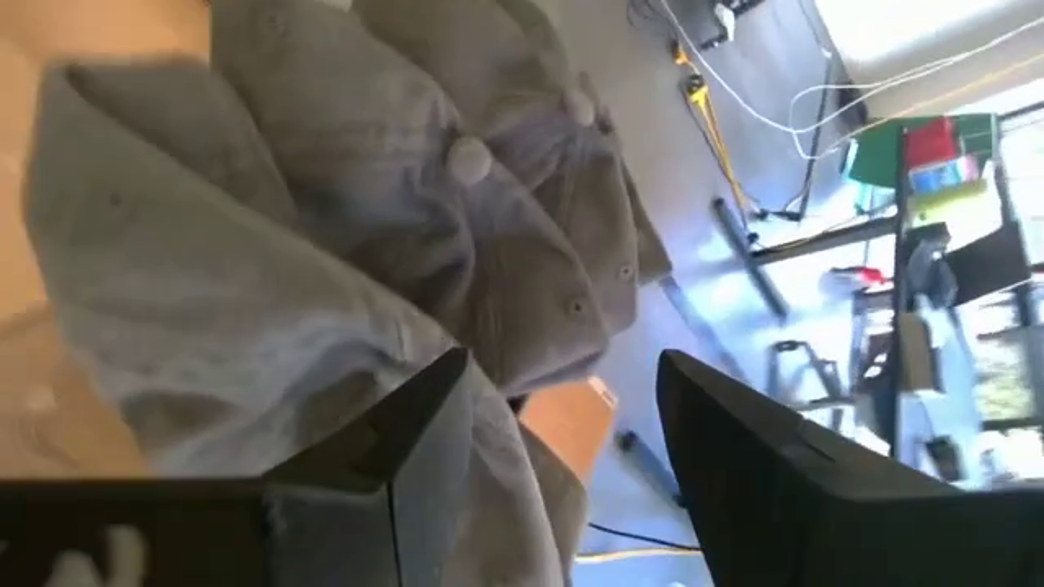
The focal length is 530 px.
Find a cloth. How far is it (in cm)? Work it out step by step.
Pixel: (323, 206)
Opposite edges: (48, 292), (633, 292)
Size in the image = 633 − 48 = 585 px
Real size ≈ 20.0 cm
Distance = focal length × real size / size in the image = 530 × 20.0 / 585 = 18.1 cm
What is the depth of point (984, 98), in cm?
331.8
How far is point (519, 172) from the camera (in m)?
0.218
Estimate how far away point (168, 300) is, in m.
0.139
